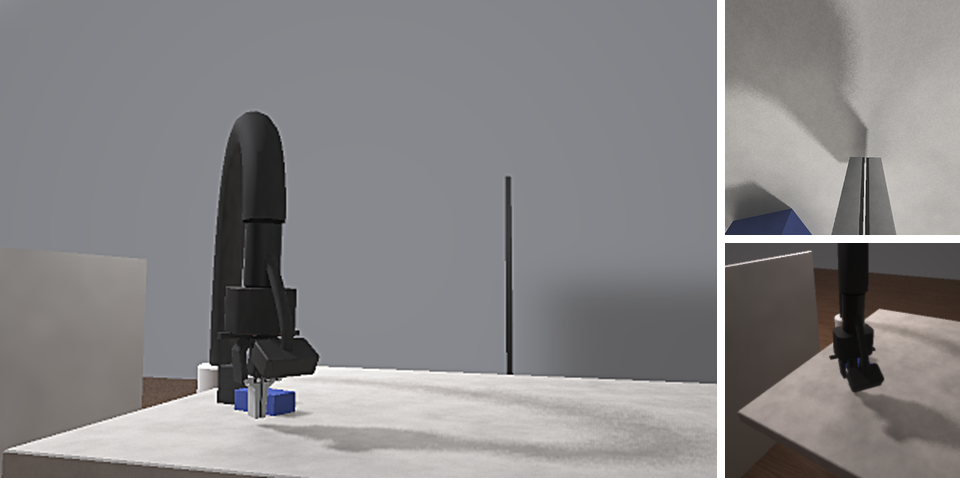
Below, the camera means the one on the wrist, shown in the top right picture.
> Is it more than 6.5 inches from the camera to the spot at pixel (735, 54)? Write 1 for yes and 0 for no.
0
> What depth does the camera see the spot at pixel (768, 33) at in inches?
It's roughly 2.7 inches from the lens.
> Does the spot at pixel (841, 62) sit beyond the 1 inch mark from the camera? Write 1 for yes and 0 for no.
1
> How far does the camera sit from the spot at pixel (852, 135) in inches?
3.3 inches, roughly.
